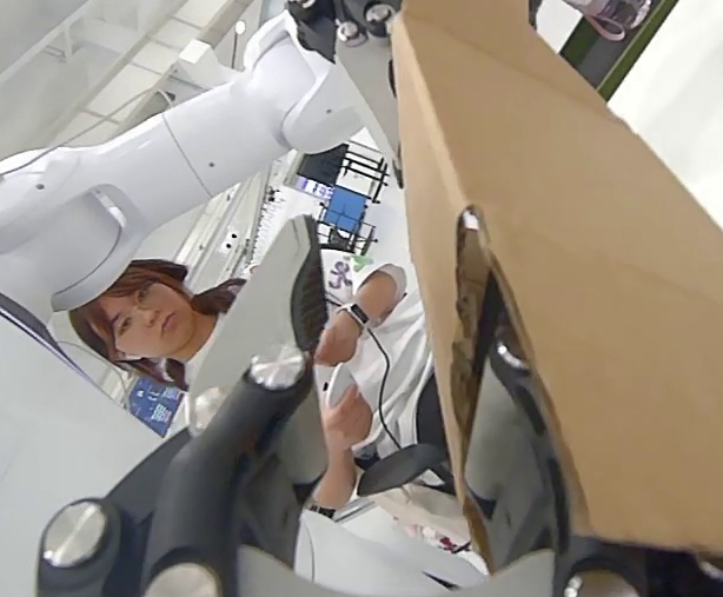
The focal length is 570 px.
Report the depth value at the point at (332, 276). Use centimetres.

108.3 centimetres

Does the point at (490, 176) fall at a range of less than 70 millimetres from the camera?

no

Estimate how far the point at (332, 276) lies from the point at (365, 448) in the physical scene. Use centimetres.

31.5 centimetres

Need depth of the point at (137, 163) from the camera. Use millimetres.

488 millimetres

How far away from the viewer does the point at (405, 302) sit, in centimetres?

105.0 centimetres

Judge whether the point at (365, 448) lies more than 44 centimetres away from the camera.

yes

